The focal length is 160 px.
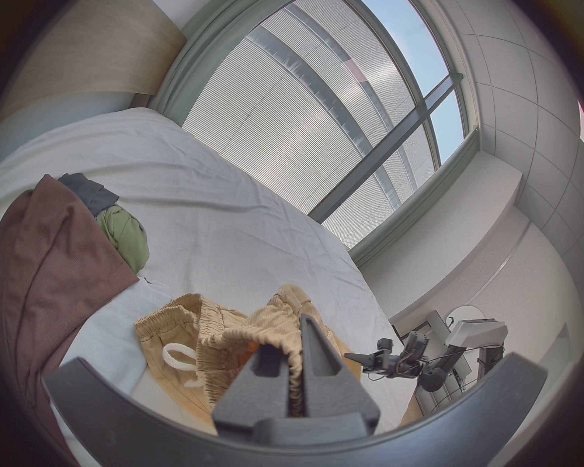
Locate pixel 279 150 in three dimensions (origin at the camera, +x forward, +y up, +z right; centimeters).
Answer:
(110.7, 63.6, -8.8)

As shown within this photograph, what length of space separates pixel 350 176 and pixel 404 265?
128.4 cm

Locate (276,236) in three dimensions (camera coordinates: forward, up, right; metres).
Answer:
(0.656, -0.013, -0.064)

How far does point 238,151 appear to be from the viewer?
1.024 meters

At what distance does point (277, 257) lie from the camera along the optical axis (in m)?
0.550

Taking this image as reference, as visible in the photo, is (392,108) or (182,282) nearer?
(182,282)

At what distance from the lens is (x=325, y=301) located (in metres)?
0.564

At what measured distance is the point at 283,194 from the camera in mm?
1351

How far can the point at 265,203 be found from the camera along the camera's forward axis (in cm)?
85.1

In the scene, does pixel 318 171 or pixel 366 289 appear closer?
pixel 366 289

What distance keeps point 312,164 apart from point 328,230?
652mm

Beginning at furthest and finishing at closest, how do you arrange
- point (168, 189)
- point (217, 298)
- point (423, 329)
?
1. point (423, 329)
2. point (168, 189)
3. point (217, 298)

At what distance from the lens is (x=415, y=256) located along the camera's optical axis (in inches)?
63.54

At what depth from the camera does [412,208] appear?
5.115 feet

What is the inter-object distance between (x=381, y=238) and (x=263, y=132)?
167.9 cm

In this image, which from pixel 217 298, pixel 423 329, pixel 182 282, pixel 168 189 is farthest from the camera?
pixel 423 329

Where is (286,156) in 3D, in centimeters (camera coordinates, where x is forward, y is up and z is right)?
(114.8, 60.7, -3.6)

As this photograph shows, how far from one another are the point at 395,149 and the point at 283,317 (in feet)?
5.523

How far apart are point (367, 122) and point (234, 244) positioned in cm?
146.5

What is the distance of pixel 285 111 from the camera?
93.2 centimetres

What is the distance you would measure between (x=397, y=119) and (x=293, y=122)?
105.5cm

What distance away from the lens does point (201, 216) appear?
0.408 meters

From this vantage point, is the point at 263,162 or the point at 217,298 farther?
the point at 263,162
